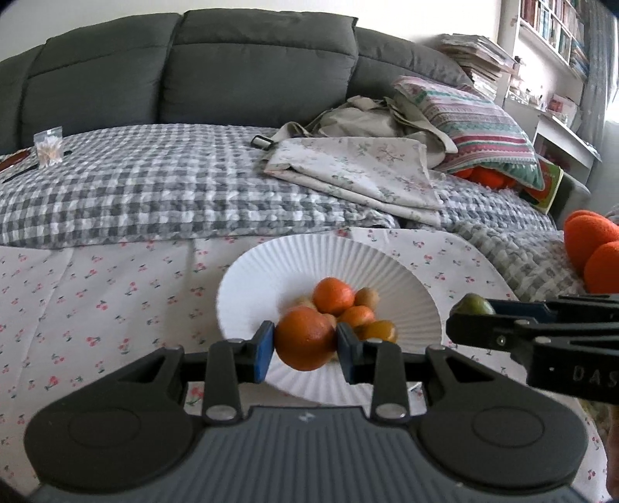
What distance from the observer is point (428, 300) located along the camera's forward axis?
28.4 cm

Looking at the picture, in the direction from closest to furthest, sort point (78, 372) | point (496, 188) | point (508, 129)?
1. point (78, 372)
2. point (508, 129)
3. point (496, 188)

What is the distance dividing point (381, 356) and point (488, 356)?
262 millimetres

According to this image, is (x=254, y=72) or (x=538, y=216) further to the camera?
(x=254, y=72)

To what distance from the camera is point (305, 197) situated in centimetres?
42.5

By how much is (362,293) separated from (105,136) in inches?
29.13

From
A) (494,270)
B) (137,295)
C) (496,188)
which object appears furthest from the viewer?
(496,188)

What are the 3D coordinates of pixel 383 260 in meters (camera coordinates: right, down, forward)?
(0.091, 0.002, 0.331)

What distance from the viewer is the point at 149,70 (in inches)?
25.37

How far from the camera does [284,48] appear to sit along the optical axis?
2.293 ft

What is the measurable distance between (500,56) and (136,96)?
53.54 inches

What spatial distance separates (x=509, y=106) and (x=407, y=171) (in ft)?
3.98

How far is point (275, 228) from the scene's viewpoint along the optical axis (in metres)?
0.39

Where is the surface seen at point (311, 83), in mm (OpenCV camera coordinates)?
(15, -523, 741)

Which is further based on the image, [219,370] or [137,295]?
[137,295]

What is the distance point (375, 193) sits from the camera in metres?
0.45

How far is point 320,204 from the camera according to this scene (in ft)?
1.39

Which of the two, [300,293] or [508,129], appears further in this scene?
[508,129]

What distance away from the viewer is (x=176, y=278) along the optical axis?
309 mm

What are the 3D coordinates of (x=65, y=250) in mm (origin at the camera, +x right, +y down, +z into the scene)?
(-348, -14, 308)

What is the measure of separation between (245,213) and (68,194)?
0.29m

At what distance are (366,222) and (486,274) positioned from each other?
194 millimetres

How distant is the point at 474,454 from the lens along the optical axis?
4.1 centimetres
